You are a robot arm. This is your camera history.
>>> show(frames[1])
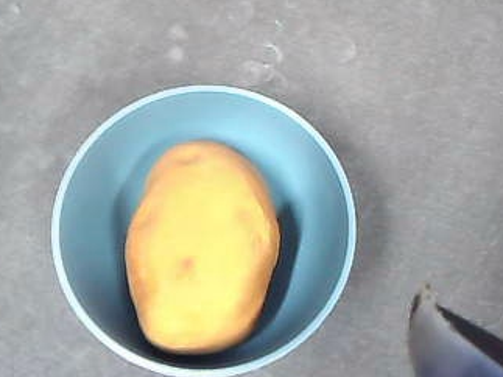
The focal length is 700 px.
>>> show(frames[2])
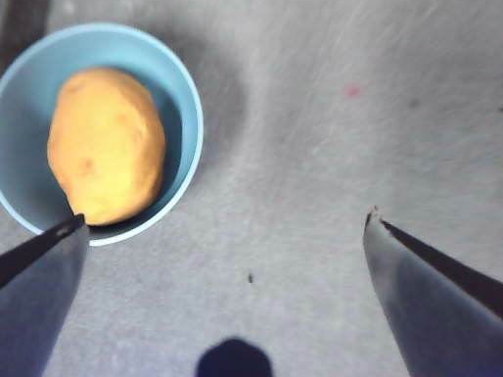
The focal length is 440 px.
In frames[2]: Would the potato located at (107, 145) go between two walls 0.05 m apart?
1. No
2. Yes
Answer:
1
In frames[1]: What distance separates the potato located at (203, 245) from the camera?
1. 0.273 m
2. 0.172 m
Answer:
1
